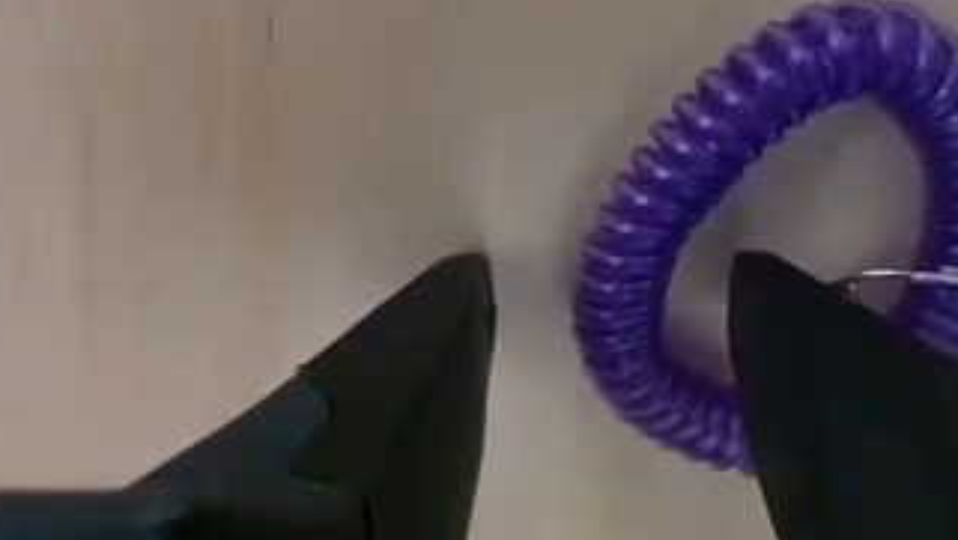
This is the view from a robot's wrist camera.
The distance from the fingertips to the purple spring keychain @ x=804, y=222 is 2.3 cm.
